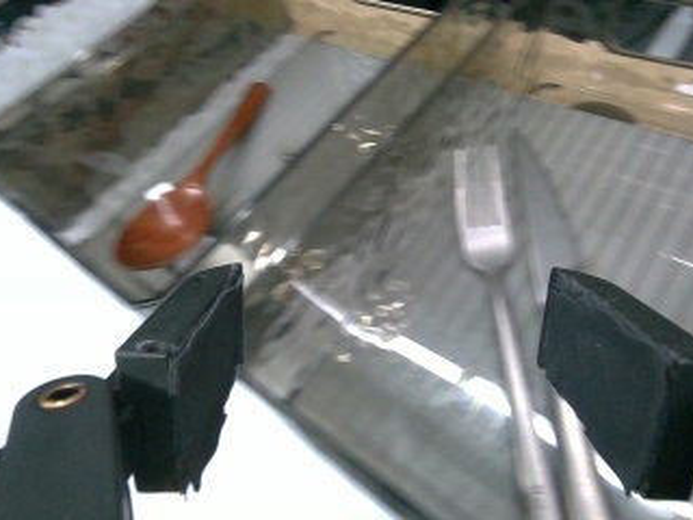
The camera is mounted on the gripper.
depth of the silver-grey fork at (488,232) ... 9.4 in
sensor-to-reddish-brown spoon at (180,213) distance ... 9.7 in
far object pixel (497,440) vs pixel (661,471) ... Pixel (497,440)
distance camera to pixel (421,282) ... 9.1 in
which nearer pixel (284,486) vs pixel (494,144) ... Pixel (284,486)
